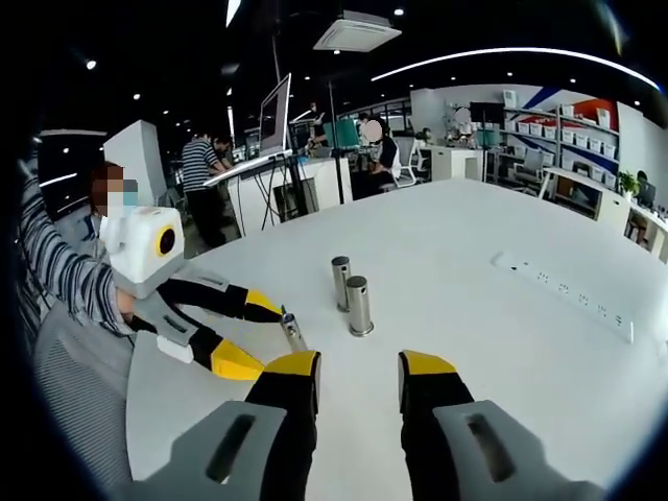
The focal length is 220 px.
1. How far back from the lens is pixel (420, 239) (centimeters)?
around 40 centimeters
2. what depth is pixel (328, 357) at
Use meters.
around 0.20 meters
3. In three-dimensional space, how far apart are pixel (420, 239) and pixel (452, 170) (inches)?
around 124 inches
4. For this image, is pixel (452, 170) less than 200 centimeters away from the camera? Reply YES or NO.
NO
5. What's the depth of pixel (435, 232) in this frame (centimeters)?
around 42 centimeters
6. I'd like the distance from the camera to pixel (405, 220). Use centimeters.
around 48 centimeters
